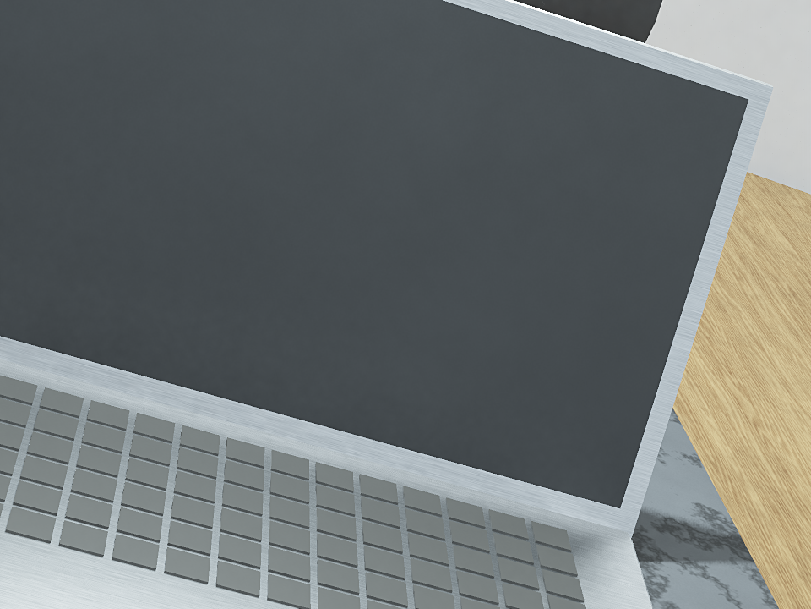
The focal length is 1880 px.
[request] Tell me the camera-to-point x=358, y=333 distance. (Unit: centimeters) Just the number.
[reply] 79
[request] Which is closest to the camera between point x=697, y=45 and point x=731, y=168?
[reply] point x=731, y=168
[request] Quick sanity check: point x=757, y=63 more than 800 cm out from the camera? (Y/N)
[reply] N
